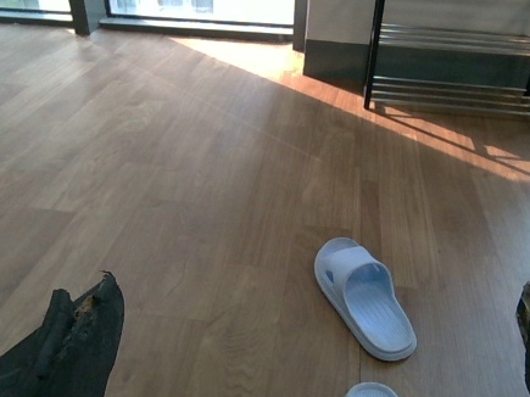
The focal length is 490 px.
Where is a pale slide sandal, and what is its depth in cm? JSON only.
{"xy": [355, 281], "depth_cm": 77.8}
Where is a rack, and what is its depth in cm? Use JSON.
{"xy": [520, 102], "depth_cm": 140.0}
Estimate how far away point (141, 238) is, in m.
0.89
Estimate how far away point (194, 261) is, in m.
0.84
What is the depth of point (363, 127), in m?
1.26
